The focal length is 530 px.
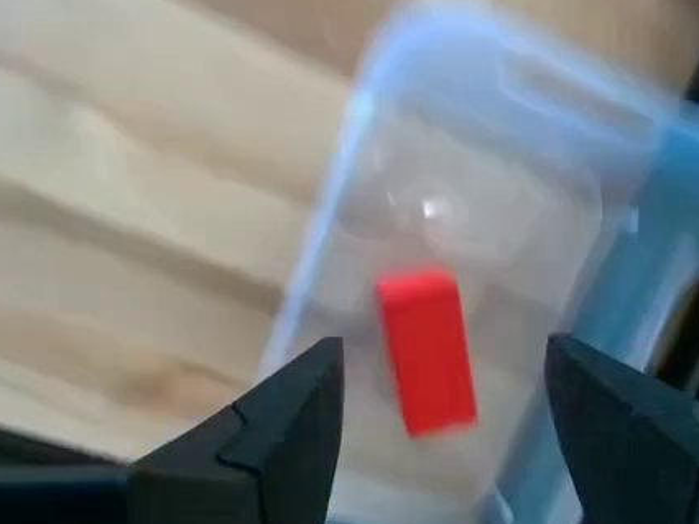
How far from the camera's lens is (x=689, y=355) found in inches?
9.43

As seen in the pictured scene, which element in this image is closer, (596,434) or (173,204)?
(596,434)

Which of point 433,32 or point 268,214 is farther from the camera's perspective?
point 268,214

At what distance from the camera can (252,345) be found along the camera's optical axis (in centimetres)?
23.2

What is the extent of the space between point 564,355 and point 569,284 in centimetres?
16.4

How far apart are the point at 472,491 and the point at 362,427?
65 mm

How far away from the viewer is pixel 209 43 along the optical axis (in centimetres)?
21.3

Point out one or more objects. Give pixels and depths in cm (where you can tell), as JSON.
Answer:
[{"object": "red block", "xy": [426, 350], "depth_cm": 20.6}, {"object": "clear tray", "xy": [522, 199]}]

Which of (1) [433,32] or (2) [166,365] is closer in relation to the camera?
(1) [433,32]

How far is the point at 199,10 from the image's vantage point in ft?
0.69

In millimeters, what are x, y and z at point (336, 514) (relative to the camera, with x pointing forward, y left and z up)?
(249, 6, -118)

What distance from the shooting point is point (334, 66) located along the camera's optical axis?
0.22m

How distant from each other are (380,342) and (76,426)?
13.1 centimetres

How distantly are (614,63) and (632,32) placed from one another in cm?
1.6

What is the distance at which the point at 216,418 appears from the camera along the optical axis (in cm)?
7.2

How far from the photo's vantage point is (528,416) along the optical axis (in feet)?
0.82

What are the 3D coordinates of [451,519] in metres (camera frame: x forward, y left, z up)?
(0.254, -0.050, -0.126)

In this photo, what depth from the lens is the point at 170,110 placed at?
0.21 metres
